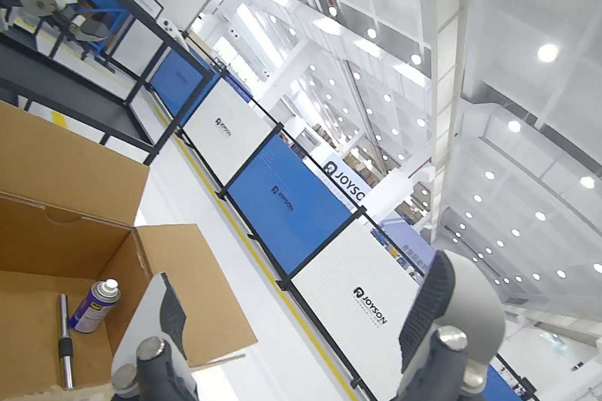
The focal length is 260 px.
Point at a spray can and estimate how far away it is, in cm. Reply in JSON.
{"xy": [104, 294], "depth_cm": 40.3}
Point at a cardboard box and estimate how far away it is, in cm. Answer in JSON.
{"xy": [53, 202], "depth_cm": 38.8}
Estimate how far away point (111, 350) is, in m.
0.443
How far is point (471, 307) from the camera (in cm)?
8.0
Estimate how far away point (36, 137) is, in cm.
35.0
